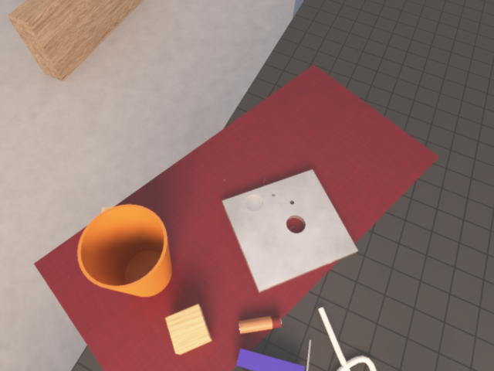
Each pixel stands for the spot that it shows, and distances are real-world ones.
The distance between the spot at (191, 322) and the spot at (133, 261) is 12.1 cm.
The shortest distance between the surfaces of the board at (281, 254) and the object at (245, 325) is 3.0 cm.
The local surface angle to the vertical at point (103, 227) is 7 degrees.
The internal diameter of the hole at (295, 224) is 2.7 cm.
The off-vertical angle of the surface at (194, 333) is 90 degrees.
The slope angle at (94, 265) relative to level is 83 degrees.
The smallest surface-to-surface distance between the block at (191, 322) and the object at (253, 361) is 3.5 cm.
